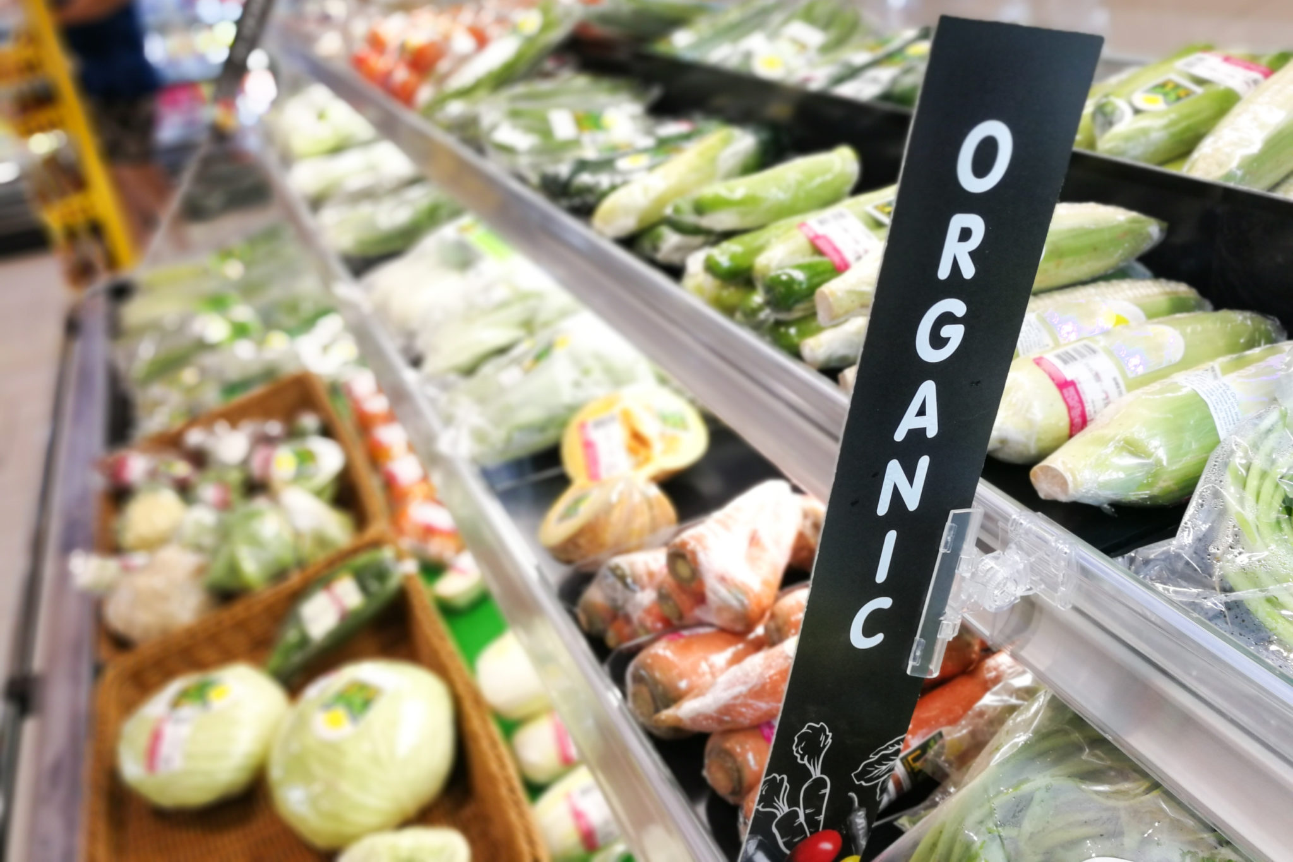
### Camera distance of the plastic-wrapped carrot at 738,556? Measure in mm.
~815 millimeters

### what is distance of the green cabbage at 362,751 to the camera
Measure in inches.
~42.1 inches

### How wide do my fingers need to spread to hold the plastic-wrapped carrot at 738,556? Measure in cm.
~7.3 centimeters

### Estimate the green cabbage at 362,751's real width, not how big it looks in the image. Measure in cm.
~15.4 centimeters

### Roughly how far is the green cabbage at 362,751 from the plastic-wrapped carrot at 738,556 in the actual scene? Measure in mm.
~464 millimeters

